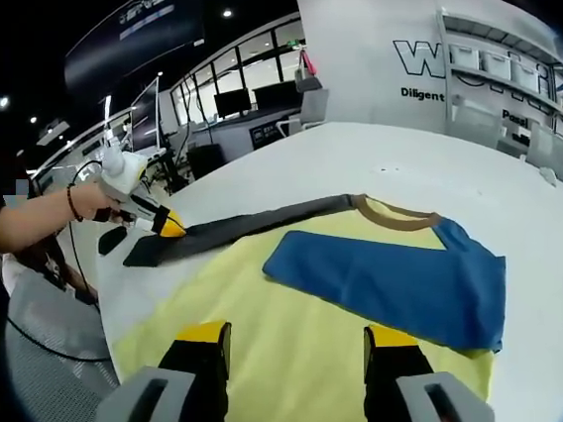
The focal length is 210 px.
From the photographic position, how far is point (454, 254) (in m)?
0.188

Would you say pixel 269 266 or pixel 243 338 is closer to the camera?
pixel 243 338

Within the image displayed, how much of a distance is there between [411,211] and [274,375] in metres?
0.288

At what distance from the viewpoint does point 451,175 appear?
36.2 cm

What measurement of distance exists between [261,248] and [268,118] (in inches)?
88.17

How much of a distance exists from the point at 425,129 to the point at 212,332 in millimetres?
2730

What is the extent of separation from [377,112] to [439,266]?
2.625 m

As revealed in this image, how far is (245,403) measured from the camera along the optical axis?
0.371 ft

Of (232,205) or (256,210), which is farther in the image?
(232,205)

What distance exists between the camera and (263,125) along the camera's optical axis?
2.194 m

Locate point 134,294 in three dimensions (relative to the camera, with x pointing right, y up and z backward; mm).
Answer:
(-229, -121, -245)

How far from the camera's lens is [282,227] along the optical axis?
1.005 feet

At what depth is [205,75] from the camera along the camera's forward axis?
426.4 cm

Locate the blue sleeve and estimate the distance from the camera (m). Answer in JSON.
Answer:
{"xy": [391, 285], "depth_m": 0.182}

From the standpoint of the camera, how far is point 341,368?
128 mm

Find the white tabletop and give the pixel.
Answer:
[479,181]

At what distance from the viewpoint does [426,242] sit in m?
0.218

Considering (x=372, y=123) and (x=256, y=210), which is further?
(x=372, y=123)

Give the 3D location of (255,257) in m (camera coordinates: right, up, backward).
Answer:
(-0.034, -0.059, -0.262)
